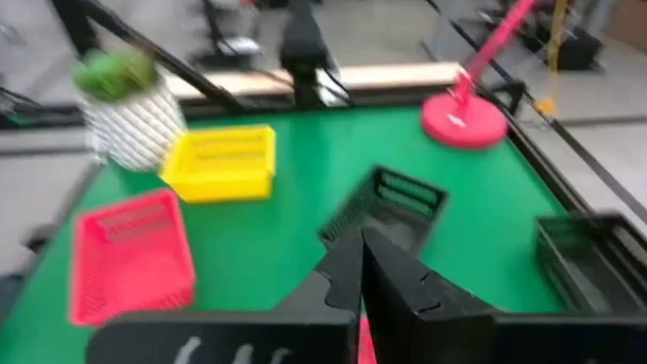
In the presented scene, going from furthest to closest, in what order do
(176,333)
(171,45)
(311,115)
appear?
(171,45) → (311,115) → (176,333)

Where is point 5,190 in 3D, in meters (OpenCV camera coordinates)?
(-1.559, 0.041, 1.691)

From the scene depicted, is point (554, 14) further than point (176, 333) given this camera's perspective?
Yes

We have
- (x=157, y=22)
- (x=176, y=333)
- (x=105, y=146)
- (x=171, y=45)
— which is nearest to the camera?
(x=176, y=333)

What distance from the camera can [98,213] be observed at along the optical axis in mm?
416

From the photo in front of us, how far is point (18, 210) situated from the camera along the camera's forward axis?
5.234 ft

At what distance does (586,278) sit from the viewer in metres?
0.40

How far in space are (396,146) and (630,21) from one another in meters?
3.25

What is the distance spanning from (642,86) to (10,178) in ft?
12.34

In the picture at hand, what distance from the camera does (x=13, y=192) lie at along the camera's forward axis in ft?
5.50

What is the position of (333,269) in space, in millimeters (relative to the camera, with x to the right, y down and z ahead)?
(2, 19, 75)

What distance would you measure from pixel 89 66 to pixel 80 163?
1640 millimetres

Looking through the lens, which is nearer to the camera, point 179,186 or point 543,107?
point 179,186

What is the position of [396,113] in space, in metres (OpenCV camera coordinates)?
(0.140, -0.132, 0.659)

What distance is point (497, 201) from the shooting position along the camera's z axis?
49.4cm

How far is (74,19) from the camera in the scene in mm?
525

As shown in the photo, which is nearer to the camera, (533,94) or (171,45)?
(533,94)

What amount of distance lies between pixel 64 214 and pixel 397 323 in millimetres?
571

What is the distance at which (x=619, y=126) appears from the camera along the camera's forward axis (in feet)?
6.28

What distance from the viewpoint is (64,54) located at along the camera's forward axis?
2.74 metres

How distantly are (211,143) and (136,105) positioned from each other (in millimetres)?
118

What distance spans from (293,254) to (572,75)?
2.71 m

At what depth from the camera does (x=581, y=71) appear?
2.37 meters
